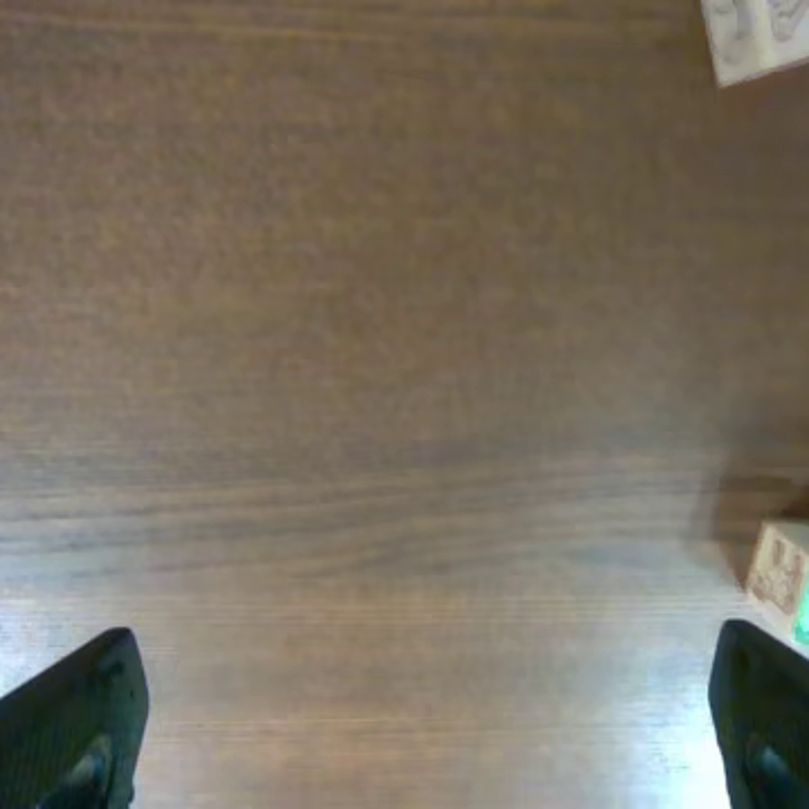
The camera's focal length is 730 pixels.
Estimate the straight-line distance from the gripper tips to the block near (769, 34).
Answer:
18.7 cm in a straight line.
